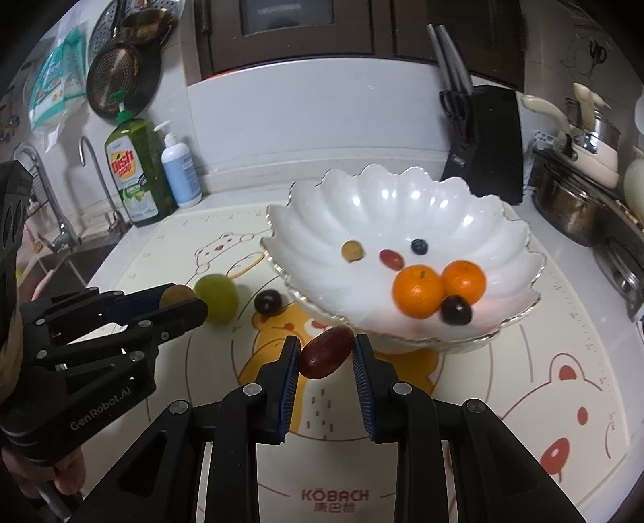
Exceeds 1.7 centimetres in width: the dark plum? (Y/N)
Y
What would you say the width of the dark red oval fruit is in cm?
1.8
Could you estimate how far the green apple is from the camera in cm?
20.8
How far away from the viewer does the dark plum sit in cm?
22.2
